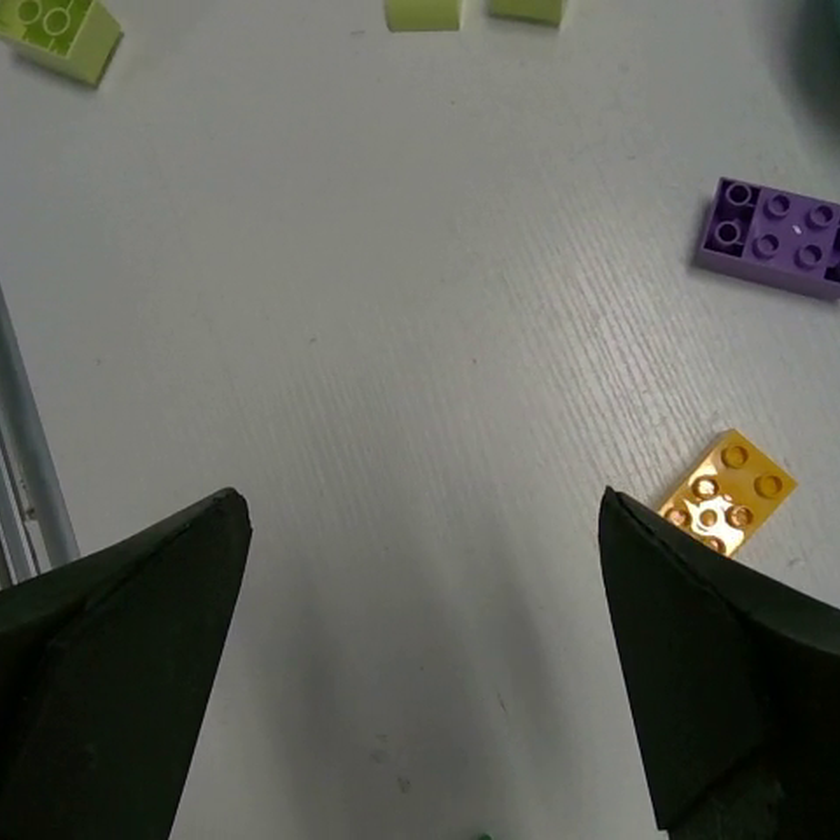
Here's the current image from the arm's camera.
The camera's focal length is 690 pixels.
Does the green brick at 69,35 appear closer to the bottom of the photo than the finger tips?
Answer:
No.
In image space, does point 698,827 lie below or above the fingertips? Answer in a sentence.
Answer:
Point 698,827 appears below the fingertips in the image.
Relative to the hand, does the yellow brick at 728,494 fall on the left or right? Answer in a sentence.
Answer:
Relative to the gripper, the yellow brick at 728,494 is on the right.
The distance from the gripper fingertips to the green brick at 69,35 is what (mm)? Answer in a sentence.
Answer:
The gap between the jaw tips and the green brick at 69,35 is about 304 millimeters.
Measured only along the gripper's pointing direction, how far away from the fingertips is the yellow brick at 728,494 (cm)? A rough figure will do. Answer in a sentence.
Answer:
Measured along the approach axis, the fingertips are short of the yellow brick at 728,494 by 6 centimeters.
